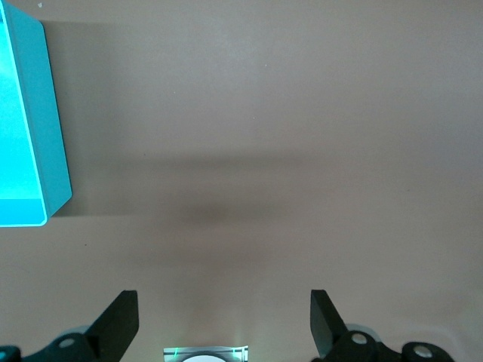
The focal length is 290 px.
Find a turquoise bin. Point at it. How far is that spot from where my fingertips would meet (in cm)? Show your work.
Where the fingertips would meet: pixel (225, 294), depth ≈ 16.4 cm
Turquoise bin: pixel (29, 69), depth ≈ 42.2 cm
Forward = object depth - fingertip depth = 42.2 - 16.4 = 25.8 cm
Right of the fingertips ≈ -30.2 cm
Down from the fingertips ≈ -22.9 cm
Total distance = √(forward² + right² + down²) = √(25.8² + (-30.2)² + (-22.9)²) = 45.8 cm
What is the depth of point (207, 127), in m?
0.530
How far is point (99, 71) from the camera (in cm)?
49.0
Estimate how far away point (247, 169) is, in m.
0.559
